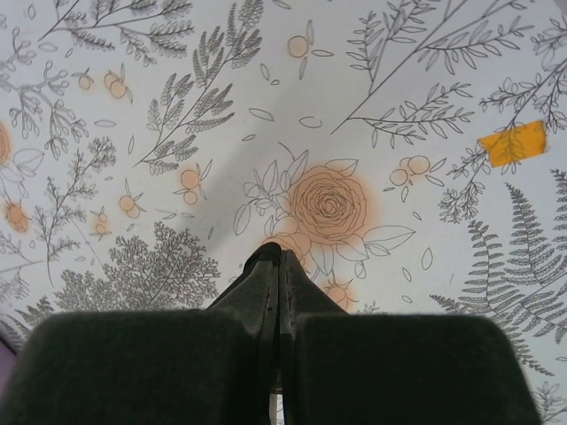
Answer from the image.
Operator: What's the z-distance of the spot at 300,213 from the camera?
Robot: 18.5 cm.
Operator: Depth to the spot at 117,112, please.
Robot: 18.9 cm.
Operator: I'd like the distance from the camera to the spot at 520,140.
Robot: 14.9 cm.
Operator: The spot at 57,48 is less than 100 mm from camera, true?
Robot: No.
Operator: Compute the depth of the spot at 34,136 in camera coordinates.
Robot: 20.8 cm.
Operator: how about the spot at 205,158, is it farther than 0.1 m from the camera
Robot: Yes.
